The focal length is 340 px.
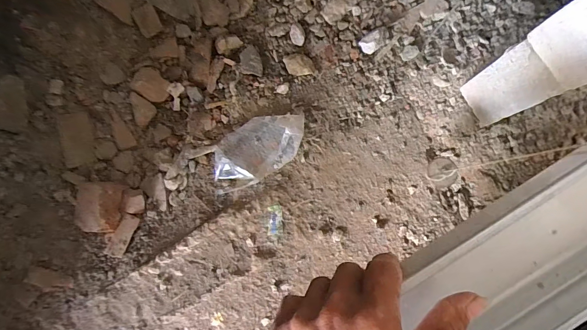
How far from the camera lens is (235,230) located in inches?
22.05

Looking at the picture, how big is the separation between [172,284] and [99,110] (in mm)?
343

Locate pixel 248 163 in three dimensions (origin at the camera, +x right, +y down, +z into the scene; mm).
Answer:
(-79, -2, 583)

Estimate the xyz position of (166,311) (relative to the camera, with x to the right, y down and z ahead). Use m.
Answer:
(-0.210, 0.242, 0.553)

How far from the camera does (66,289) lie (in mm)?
577

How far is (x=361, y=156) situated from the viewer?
565 mm

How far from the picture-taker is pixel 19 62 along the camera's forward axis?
61.6cm

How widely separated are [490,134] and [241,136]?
0.406 metres

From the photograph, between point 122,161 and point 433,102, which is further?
point 122,161

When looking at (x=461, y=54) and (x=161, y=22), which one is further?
(x=161, y=22)

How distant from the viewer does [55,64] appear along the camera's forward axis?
61.5cm

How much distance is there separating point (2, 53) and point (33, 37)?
2.45 inches

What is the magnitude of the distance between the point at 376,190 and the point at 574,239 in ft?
1.056

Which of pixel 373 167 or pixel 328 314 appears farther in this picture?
pixel 373 167

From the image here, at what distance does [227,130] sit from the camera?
60.3cm

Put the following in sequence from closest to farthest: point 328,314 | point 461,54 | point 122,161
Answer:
point 328,314 → point 461,54 → point 122,161

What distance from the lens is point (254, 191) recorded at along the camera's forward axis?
575mm

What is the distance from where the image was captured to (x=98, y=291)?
22.32 inches

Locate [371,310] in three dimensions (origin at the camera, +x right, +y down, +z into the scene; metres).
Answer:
(0.041, 0.077, 0.179)

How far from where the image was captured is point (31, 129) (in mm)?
612

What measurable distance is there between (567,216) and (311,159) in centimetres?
37.5

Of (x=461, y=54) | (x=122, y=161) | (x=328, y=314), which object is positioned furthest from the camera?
(x=122, y=161)

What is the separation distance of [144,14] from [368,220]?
55.8 cm
